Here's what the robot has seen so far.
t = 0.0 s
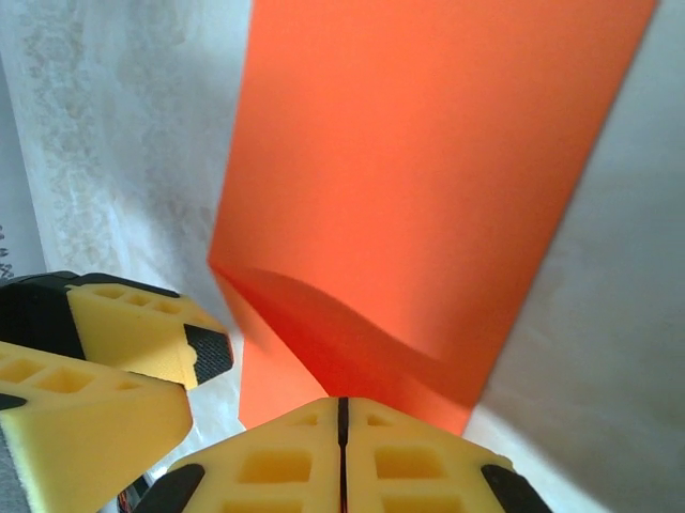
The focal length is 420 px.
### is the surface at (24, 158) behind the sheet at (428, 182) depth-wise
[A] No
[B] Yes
[B] Yes

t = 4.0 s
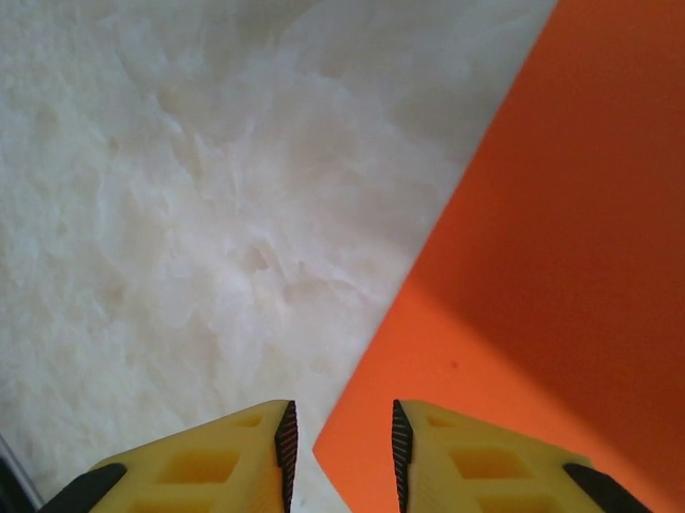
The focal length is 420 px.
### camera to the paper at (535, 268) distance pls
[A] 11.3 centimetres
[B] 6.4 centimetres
[A] 11.3 centimetres

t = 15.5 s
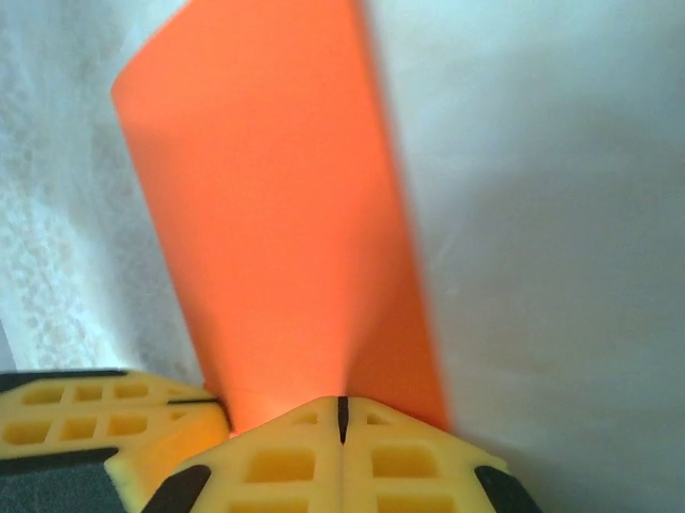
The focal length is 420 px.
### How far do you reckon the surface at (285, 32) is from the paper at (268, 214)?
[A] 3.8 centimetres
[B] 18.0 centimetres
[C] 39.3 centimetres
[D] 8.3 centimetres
[A] 3.8 centimetres

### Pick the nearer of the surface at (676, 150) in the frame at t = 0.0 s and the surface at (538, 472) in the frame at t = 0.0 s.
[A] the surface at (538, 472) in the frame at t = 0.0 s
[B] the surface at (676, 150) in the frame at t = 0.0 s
[B] the surface at (676, 150) in the frame at t = 0.0 s

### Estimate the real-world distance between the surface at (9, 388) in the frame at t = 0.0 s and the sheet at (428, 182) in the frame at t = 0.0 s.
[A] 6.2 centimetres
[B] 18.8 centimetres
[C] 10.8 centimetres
[C] 10.8 centimetres

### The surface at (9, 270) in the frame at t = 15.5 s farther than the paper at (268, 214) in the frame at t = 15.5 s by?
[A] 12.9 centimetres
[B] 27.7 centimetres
[B] 27.7 centimetres

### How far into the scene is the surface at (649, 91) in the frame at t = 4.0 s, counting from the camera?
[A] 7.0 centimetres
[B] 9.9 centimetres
[B] 9.9 centimetres

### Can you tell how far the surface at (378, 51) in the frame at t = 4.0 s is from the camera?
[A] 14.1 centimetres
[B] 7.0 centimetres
[A] 14.1 centimetres

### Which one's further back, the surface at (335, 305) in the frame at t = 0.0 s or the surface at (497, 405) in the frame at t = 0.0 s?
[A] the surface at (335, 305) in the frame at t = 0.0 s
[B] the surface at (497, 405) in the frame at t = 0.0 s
[A] the surface at (335, 305) in the frame at t = 0.0 s

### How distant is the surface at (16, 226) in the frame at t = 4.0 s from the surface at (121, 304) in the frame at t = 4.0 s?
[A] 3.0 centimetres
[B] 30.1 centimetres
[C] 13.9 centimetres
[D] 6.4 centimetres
[C] 13.9 centimetres

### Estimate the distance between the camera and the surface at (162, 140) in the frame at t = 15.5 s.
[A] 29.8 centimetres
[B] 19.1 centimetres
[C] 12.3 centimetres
[C] 12.3 centimetres

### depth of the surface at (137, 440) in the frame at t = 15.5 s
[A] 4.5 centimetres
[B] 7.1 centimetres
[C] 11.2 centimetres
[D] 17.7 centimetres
[C] 11.2 centimetres

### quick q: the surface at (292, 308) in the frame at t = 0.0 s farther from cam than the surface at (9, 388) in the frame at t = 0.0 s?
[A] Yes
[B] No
[A] Yes

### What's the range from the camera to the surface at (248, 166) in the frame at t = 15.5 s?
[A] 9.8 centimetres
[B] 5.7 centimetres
[A] 9.8 centimetres

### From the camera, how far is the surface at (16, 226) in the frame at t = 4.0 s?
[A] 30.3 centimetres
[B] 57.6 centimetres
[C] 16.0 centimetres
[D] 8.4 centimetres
[A] 30.3 centimetres

